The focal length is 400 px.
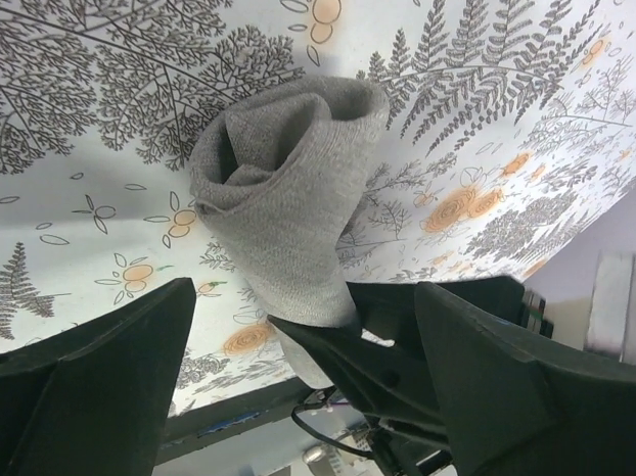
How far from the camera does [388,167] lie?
0.697 feet

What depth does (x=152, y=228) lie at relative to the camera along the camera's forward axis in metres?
0.162

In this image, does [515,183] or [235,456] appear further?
[235,456]

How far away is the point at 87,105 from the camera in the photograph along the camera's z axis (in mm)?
114

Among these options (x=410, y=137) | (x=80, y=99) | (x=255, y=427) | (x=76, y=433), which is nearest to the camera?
(x=76, y=433)

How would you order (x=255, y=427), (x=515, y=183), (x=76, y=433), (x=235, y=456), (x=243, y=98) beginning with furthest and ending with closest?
(x=235, y=456)
(x=255, y=427)
(x=515, y=183)
(x=243, y=98)
(x=76, y=433)

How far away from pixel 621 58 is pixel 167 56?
10.61 inches

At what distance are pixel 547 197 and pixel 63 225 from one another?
1.270 feet

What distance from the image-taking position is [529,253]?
1.637 ft

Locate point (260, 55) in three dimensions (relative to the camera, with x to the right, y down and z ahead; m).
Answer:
(-0.019, -0.059, 0.130)

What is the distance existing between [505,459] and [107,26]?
0.457 ft

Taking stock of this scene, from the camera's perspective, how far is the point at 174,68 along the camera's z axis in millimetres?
119

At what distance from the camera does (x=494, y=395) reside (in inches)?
3.48

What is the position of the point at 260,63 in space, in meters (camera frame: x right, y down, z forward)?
(-0.019, -0.058, 0.132)

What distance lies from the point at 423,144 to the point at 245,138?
0.116 meters

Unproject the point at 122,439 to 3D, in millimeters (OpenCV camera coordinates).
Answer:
(-46, 48, 92)

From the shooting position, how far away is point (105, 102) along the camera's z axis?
0.381ft

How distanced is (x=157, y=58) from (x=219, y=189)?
0.041 meters

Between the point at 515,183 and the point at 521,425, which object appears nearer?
the point at 521,425

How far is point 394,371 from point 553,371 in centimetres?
11.8

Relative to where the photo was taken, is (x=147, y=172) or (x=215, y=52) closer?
(x=215, y=52)

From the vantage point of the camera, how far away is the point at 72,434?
72 mm

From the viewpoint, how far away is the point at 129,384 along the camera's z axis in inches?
3.78
